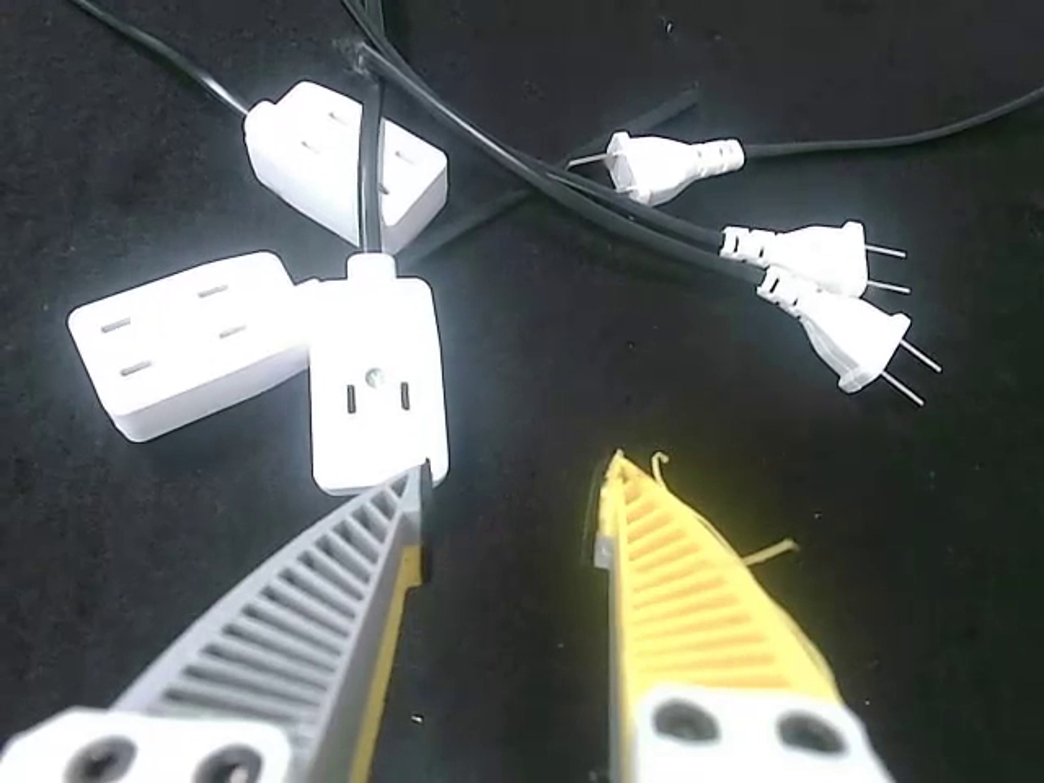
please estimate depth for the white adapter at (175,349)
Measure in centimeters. approx. 17 cm
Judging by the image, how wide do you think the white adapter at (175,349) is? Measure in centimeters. approx. 3 cm
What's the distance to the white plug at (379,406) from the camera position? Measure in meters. approx. 0.16 m
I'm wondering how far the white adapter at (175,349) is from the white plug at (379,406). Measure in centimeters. approx. 5 cm
